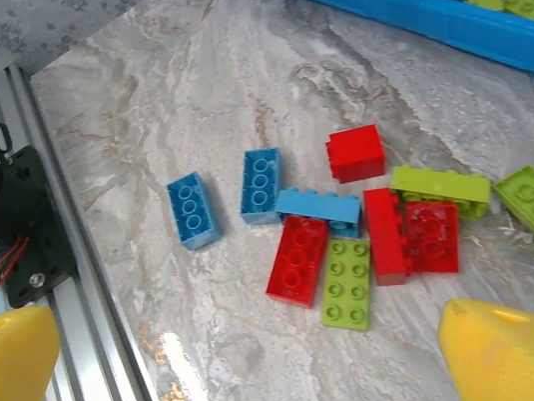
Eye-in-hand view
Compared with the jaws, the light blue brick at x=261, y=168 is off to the right.
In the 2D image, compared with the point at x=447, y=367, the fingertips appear higher.
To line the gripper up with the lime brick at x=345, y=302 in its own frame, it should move 7 cm right and 13 cm down.
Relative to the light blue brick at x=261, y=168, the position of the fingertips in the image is lower.
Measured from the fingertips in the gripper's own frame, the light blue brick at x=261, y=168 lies 2 cm right, 7 cm down and 25 cm forward.
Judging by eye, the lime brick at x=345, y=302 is 28 cm from the camera.
